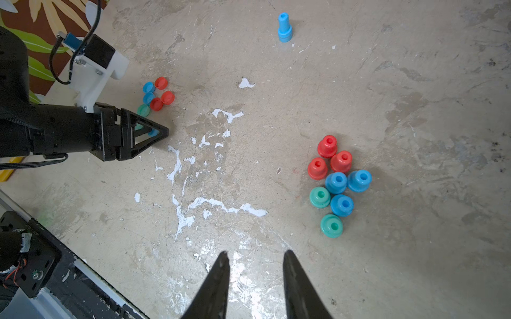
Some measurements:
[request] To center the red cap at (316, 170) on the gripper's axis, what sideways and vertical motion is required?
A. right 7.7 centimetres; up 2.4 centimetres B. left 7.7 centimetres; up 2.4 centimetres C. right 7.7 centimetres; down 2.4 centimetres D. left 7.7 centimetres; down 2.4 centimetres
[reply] C.
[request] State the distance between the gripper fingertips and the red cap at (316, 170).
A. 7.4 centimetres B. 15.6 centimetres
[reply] B.
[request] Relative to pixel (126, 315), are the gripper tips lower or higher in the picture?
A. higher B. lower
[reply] A.
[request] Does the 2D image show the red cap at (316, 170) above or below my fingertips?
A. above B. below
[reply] A.
